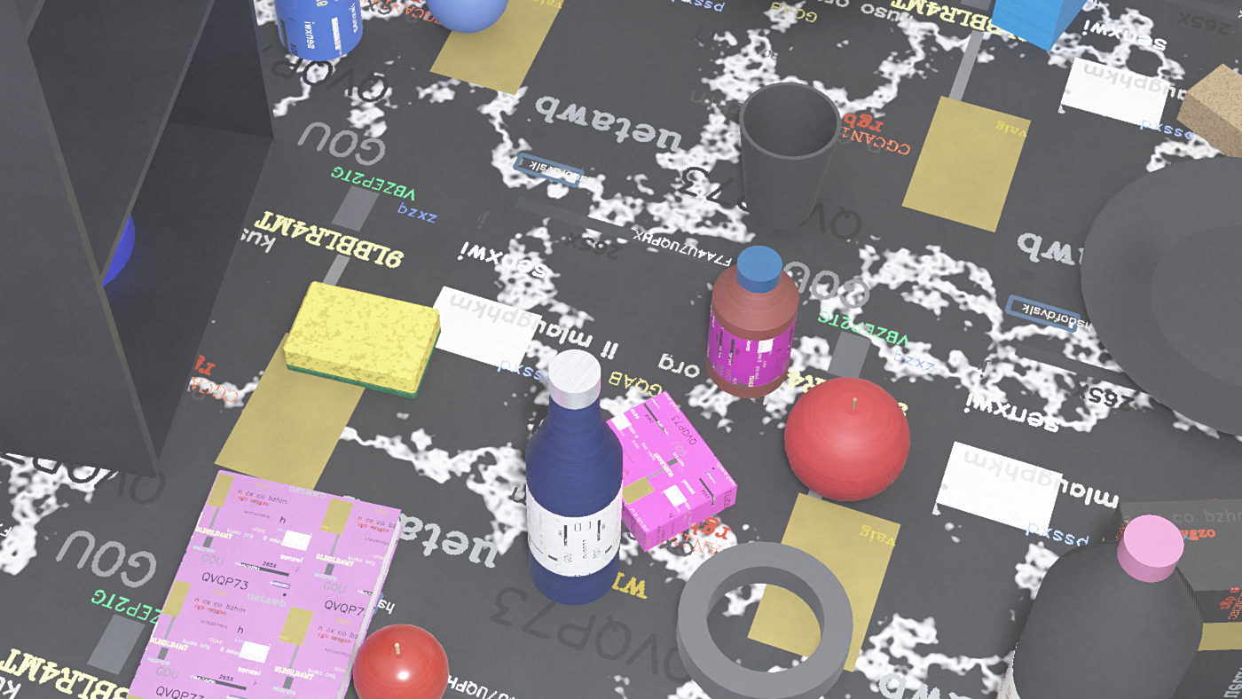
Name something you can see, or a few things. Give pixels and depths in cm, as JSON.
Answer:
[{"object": "sponge", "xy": [363, 340], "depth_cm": 145.7}, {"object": "cup", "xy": [786, 133], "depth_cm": 154.5}]

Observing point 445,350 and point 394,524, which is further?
point 445,350

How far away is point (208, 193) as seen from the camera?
5.092ft

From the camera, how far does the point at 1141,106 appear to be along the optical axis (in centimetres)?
162.9

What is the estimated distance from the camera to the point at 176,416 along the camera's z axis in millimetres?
1447

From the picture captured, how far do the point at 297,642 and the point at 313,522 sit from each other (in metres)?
0.088

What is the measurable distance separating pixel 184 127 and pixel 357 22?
158mm

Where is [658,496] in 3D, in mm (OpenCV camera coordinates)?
(25, 98, 1392)

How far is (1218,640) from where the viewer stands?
1251 mm

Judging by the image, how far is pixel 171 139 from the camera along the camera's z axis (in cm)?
158.1

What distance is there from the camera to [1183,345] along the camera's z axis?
58.89 inches

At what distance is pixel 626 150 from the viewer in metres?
1.594

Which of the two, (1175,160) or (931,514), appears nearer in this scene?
(931,514)

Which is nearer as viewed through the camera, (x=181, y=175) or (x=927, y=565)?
(x=927, y=565)

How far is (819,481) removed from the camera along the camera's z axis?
1.380m

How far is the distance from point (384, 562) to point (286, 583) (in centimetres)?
6.6

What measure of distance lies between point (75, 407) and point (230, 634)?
181mm

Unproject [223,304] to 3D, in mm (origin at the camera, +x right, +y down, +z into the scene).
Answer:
(-286, -32, 1505)
